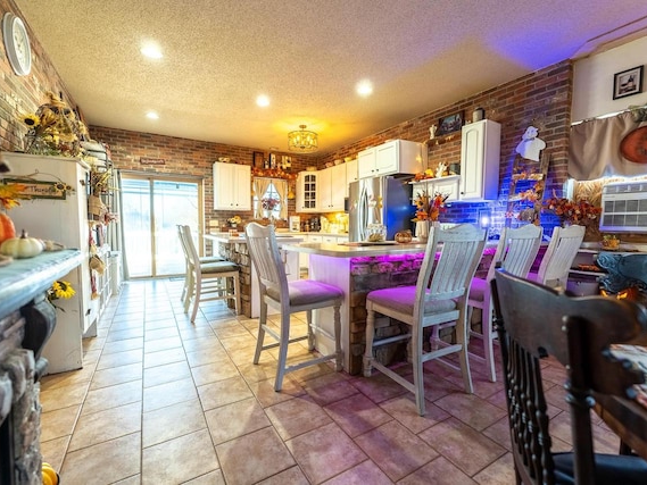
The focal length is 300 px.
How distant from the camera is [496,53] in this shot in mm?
2839

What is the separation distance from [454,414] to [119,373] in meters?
2.28

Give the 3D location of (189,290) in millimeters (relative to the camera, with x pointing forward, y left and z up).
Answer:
(3630, 1628, -579)

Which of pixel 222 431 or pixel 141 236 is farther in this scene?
pixel 141 236

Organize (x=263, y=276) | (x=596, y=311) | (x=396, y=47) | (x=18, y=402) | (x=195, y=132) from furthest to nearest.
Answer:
(x=195, y=132) → (x=396, y=47) → (x=263, y=276) → (x=18, y=402) → (x=596, y=311)

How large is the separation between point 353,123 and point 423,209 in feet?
8.84

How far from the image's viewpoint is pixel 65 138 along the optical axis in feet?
7.21

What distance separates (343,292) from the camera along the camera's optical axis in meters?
2.11

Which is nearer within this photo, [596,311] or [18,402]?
[596,311]

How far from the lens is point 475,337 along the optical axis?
2.86 meters

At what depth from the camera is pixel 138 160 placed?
17.4ft

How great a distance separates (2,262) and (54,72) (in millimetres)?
3547

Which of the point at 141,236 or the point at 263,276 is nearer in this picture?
the point at 263,276

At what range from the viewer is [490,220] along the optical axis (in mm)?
3672

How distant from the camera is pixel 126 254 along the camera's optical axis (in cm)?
552

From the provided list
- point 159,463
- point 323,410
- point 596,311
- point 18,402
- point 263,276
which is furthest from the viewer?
point 263,276

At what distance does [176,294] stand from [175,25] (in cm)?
344

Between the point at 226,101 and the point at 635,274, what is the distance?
4.16 metres

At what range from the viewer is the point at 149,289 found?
4.90m

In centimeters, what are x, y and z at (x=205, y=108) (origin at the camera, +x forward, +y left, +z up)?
(410, 162, 184)

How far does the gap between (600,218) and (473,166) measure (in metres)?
1.30

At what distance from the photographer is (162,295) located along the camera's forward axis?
443 cm

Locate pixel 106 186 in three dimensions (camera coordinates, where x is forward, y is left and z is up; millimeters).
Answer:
(3084, 2237, 574)
